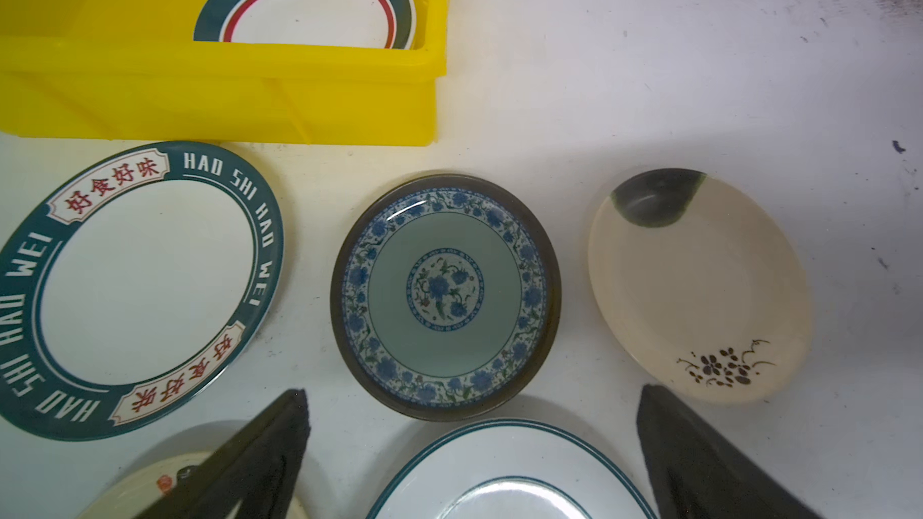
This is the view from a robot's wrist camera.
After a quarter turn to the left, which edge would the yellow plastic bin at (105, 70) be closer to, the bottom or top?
bottom
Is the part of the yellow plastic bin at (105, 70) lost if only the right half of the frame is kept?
yes
